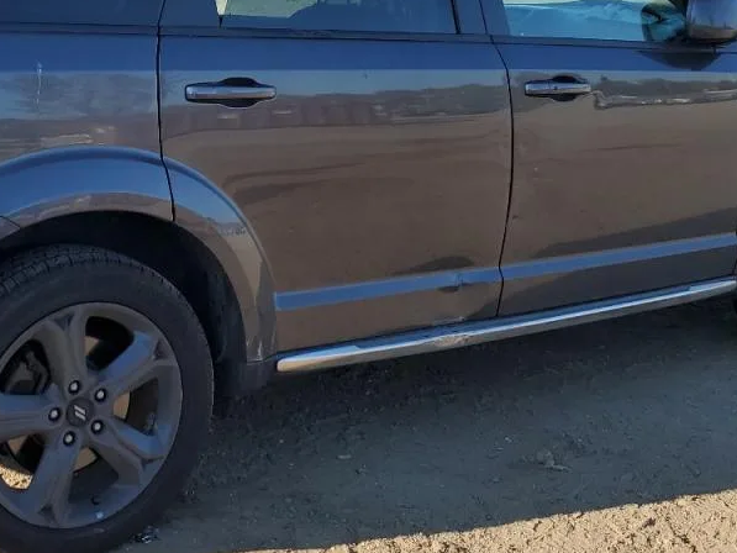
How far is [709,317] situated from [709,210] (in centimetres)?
109

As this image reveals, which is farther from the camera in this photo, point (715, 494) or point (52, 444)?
point (715, 494)

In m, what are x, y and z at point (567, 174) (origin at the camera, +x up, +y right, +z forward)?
(0.33, 0.64, 4.27)

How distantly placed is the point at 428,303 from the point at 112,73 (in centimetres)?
131

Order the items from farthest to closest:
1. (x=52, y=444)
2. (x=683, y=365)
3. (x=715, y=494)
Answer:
(x=683, y=365), (x=715, y=494), (x=52, y=444)

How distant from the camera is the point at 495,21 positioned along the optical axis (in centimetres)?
413

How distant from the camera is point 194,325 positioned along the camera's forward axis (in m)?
3.50

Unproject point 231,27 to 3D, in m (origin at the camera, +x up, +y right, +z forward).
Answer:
(0.70, -0.38, 3.55)

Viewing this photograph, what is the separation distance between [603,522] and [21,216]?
1889mm

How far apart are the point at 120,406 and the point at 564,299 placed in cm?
166

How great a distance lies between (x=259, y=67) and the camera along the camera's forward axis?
354 cm

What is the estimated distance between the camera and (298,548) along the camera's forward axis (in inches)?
141

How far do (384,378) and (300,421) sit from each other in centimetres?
52

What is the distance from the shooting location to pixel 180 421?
3.53 meters

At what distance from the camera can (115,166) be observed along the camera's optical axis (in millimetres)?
3266

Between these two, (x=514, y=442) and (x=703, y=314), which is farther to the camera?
(x=703, y=314)

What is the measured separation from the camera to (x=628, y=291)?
4.65m

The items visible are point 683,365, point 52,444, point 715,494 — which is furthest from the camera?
point 683,365

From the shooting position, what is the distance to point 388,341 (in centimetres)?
399

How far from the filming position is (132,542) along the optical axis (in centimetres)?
356

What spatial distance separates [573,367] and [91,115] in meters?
2.49

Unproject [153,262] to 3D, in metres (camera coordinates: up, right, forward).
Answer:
(0.04, -0.61, 3.60)

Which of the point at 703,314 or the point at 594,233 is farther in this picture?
the point at 703,314
